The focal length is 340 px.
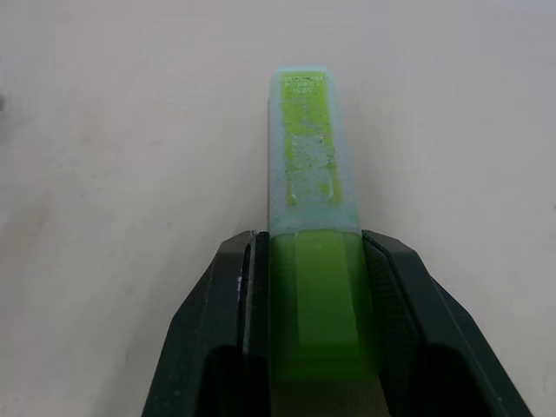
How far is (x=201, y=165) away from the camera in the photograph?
4.90 inches

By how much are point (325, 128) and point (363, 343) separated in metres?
0.062

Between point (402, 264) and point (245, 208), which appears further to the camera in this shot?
point (245, 208)

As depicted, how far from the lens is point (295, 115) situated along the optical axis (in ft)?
0.354

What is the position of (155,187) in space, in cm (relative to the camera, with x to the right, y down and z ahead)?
(-4.1, -0.7, 11.8)

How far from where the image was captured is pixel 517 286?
99mm

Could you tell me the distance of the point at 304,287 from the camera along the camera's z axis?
75 millimetres

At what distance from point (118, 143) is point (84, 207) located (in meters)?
0.030

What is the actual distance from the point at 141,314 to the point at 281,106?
0.248 ft

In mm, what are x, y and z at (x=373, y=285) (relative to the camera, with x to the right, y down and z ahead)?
(23, 17, 77)

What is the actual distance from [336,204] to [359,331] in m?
0.032

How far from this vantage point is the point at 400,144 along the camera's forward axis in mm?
130

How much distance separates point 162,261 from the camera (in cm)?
10.3

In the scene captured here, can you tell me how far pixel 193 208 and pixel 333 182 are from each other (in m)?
0.048

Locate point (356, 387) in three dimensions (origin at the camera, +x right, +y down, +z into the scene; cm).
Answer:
(1.9, 4.1, 7.9)

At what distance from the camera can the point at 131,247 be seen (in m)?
0.105

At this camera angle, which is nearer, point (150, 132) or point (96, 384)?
point (96, 384)

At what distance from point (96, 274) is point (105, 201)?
0.027 metres

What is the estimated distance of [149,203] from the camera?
11.5 centimetres

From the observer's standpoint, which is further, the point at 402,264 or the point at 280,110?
the point at 280,110

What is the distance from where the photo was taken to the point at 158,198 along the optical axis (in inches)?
4.56
